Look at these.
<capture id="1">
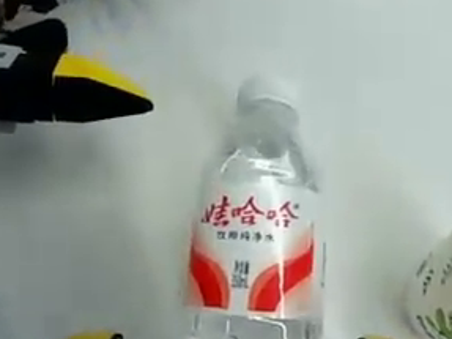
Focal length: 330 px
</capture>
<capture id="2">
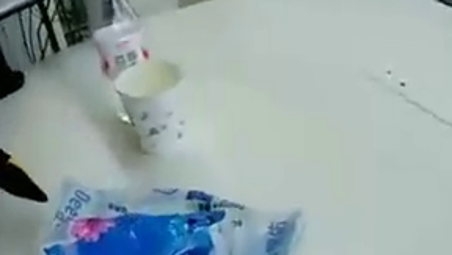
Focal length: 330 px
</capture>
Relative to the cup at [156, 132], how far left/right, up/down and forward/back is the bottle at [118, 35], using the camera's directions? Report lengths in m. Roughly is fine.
0.04 meters to the left / 0.10 meters up / 0.00 meters forward.
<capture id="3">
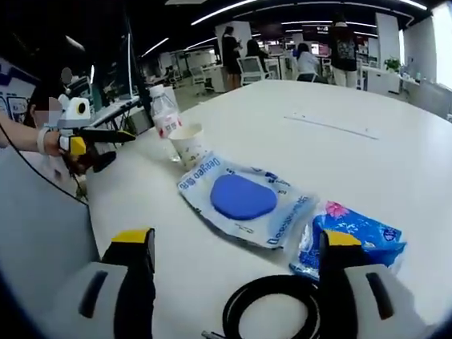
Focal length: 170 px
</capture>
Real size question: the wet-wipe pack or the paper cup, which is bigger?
The wet-wipe pack.
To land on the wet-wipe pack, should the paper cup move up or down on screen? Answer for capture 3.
Down.
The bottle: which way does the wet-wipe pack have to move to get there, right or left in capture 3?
Left.
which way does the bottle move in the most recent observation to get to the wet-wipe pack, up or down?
Down.
